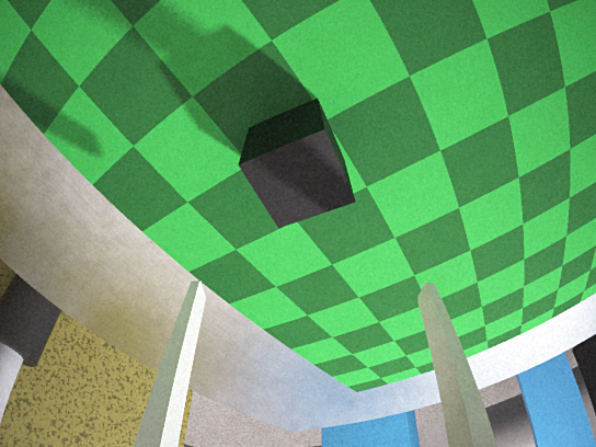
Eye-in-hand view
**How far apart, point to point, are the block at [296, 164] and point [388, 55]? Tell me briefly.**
5.3cm or so.

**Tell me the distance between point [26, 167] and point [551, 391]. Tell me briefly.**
approx 159.2cm

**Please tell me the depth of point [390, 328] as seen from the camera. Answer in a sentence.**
I'd estimate 21.7cm.

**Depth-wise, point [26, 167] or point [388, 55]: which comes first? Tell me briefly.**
Looks like point [388, 55].

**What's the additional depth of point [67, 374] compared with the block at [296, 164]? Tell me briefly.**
28.6cm more distance.

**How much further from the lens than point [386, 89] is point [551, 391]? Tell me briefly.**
About 78.2cm.

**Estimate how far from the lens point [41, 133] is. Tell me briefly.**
Roughly 11.3cm from the viewpoint.

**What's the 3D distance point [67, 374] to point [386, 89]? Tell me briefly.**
Around 57.3cm, point to point.

